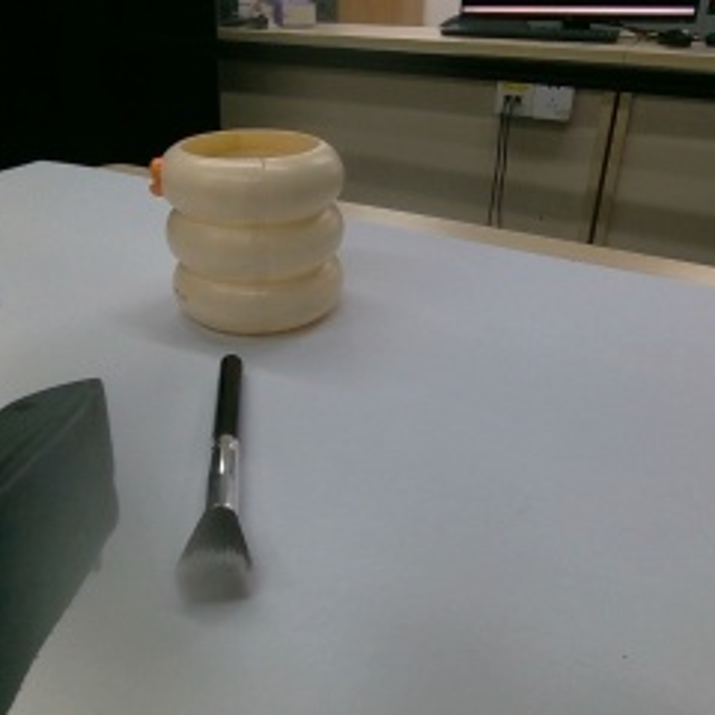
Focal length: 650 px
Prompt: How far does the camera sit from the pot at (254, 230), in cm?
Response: Around 33.9 centimeters

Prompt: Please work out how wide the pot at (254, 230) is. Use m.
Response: Around 0.096 meters

